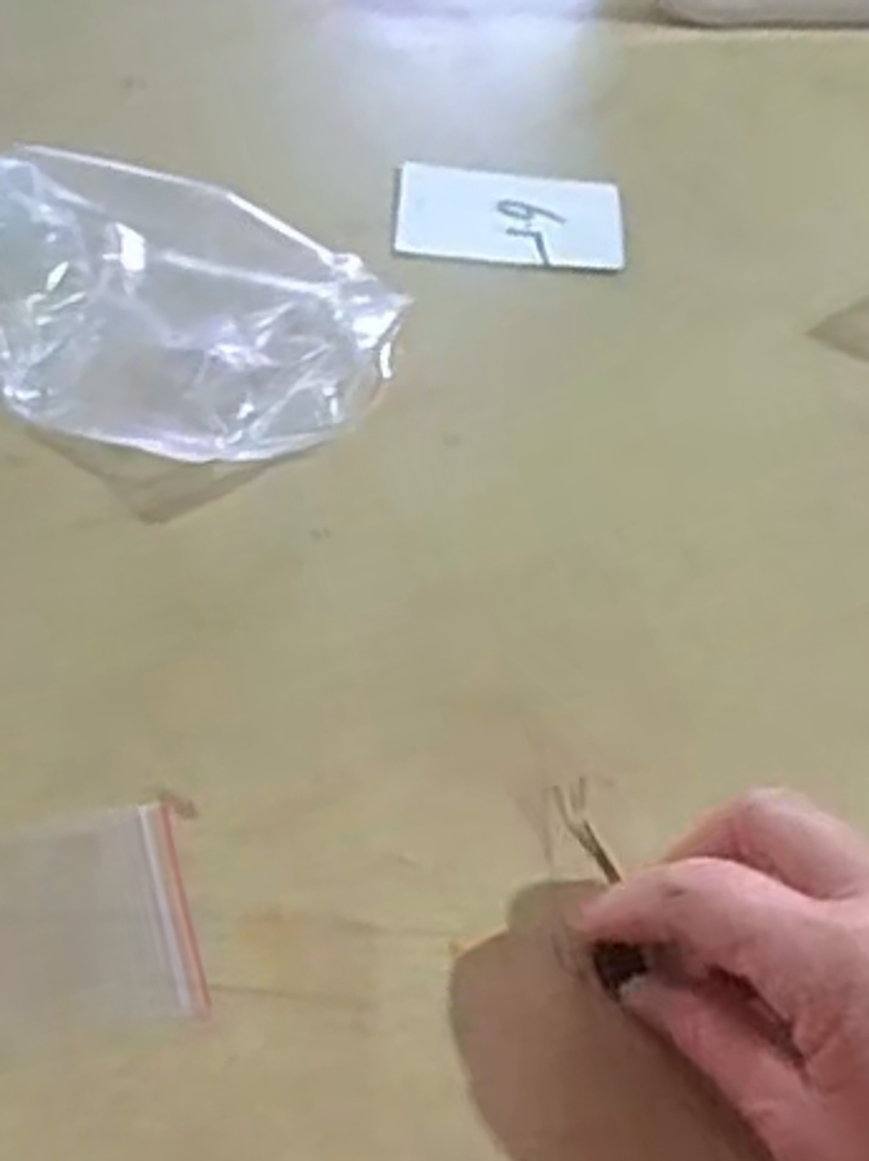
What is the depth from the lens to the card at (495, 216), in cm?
59.1
